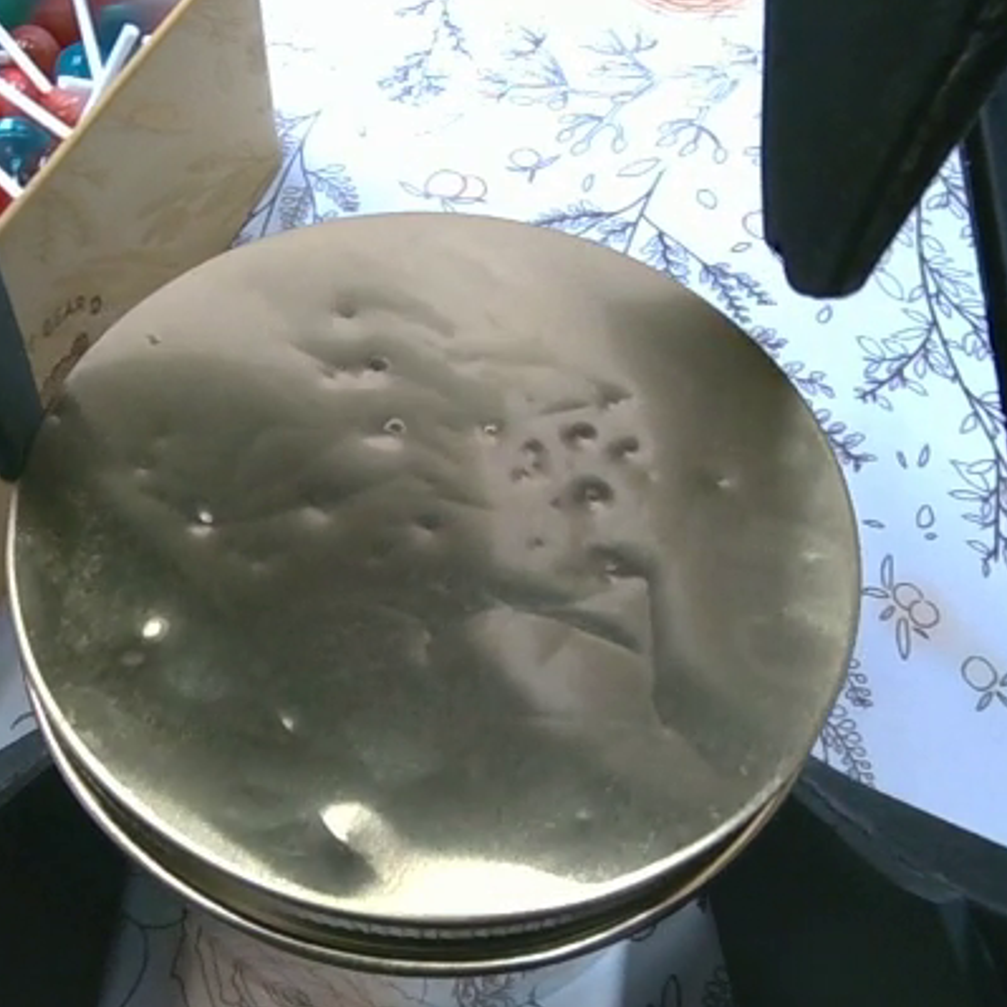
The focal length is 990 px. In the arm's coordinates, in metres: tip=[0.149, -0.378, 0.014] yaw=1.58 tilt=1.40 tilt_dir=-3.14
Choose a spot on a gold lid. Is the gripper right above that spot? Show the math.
Gold lid: pixel (435, 559)
Going straight down, the gripper lands at: (415, 719)
Gap right in the picture ≈ 0.001 m
Gap up in the picture ≈ -0.011 m, ignoring height (the point only appears above the landing spot because of the viewpoint)
Picture right, in the arm's axes = (cos(yaw), sin(yaw)) = (cos(1.58), sin(1.58)) = (-0.009, 1.000)
Picture up, in the arm's axes = (-sin(yaw), cos(yaw)) = (-1.000, -0.009)
Move = gap right × picture right + gap up × picture up = 0.001 × (-0.009, 1.000) + (-0.011) × (-1.000, -0.009) = (0.011, 0.001) m
Goal = tip + move = (0.149, -0.378) + (0.011, 0.001) = (0.160, -0.377) m
Length of the move = √(0.011² + 0.001²) = 0.011 m
Lined up (within 0.02 m)? 0.011 < 0.02, so yes
